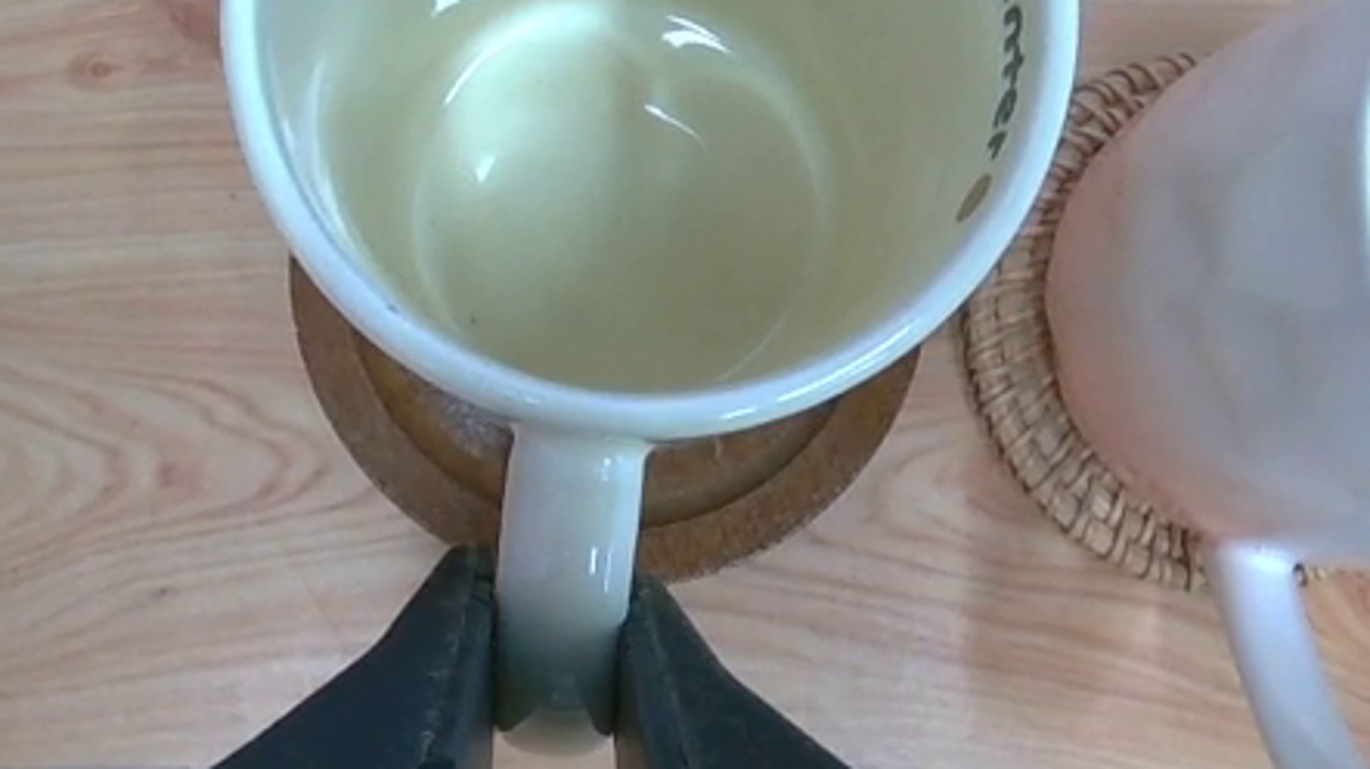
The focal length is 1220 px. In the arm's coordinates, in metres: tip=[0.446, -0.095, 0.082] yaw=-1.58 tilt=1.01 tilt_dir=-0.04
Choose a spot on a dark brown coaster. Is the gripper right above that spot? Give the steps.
Dark brown coaster: at (720, 494)
Spot straight below the gripper: (558, 592)
Offset right in the picture ≈ 0.029 m
Offset up in the picture ≈ 0.018 m
Picture right, in the arm's axes = (cos(yaw), sin(yaw)) = (cos(-1.58), sin(-1.58)) = (-0.009, -1.000)
Picture up, in the arm's axes = (-sin(yaw), cos(yaw)) = (1.000, -0.009)
Move = offset right × picture right + offset up × picture up = 0.029 × (-0.009, -1.000) + 0.018 × (1.000, -0.009) = (0.018, -0.029) m
New position = tip + move = (0.446, -0.095) + (0.018, -0.029) = (0.464, -0.124) m
Length of the move = √(0.018² + (-0.029)²) = 0.034 m
Lined up (within 0.02 m)? 0.034 ≥ 0.02, so no
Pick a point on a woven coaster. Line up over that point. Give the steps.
Woven coaster: at (1002, 324)
Spot straight below the gripper: (558, 592)
Offset right in the picture ≈ 0.081 m
Offset up in the picture ≈ 0.051 m
Picture right, in the arm's axes = (cos(yaw), sin(yaw)) = (cos(-1.58), sin(-1.58)) = (-0.009, -1.000)
Picture up, in the arm's axes = (-sin(yaw), cos(yaw)) = (1.000, -0.009)
Move = offset right × picture right + offset up × picture up = 0.081 × (-0.009, -1.000) + 0.051 × (1.000, -0.009) = (0.050, -0.081) m
New position = tip + move = (0.446, -0.095) + (0.050, -0.081) = (0.496, -0.176) m
Length of the move = √(0.050² + (-0.081)²) = 0.095 m
Already lined up (within 0.02 m)? 0.095 ≥ 0.02, so no
